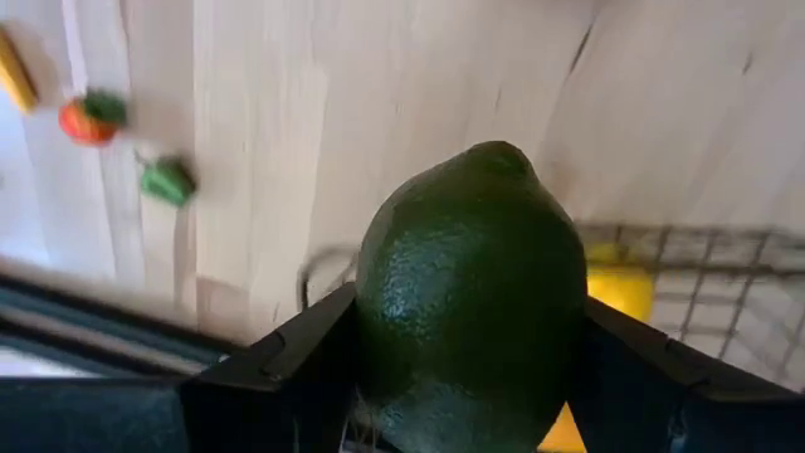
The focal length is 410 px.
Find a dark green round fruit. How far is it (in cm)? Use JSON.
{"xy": [473, 285], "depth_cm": 7.3}
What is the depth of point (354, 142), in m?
0.274
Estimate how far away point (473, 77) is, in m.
0.247
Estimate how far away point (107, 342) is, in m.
0.364
